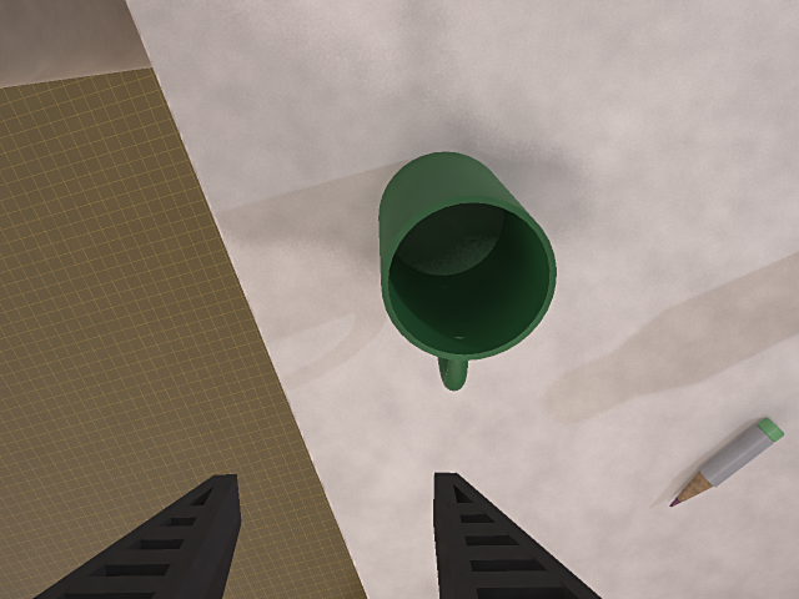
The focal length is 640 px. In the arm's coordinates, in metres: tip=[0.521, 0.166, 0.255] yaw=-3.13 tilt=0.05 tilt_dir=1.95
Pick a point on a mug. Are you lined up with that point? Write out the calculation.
Mug: pixel (461, 262)
Going straight down, the gripper lands at: (359, 200)
Error right in the picture ~ 0.060 m
Error up in the picture ~ -0.037 m
Picture right, in the arm's axes = (cos(yaw), sin(yaw)) = (cos(-3.13), sin(-3.13)) = (-1.000, -0.012)
Picture up, in the arm's axes = (-sin(yaw), cos(yaw)) = (0.012, -1.000)
Move = error right * picture right + error up * picture up = 0.060 * (-1.000, -0.012) + (-0.037) * (0.012, -1.000) = (-0.060, 0.036) m
Goal = tip + move = (0.521, 0.166) + (-0.060, 0.036) = (0.461, 0.202) m
Length of the move = sqrt((-0.060)**2 + 0.036**2) = 0.070 m
Lined up (within 0.02 m)? 0.070 >= 0.02, so no
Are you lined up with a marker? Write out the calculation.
Marker: pixel (732, 459)
Going straight down, the gripper lands at: (359, 200)
Error right in the picture ~ 0.248 m
Error up in the picture ~ -0.175 m
Picture right, in the arm's axes = (cos(yaw), sin(yaw)) = (cos(-3.13), sin(-3.13)) = (-1.000, -0.012)
Picture up, in the arm's axes = (-sin(yaw), cos(yaw)) = (0.012, -1.000)
Move = error right * picture right + error up * picture up = 0.248 * (-1.000, -0.012) + (-0.175) * (0.012, -1.000) = (-0.250, 0.172) m
Goal = tip + move = (0.521, 0.166) + (-0.250, 0.172) = (0.271, 0.338) m
Length of the move = sqrt((-0.250)**2 + 0.172**2) = 0.303 m
Lined up (within 0.02 m)? 0.303 >= 0.02, so no
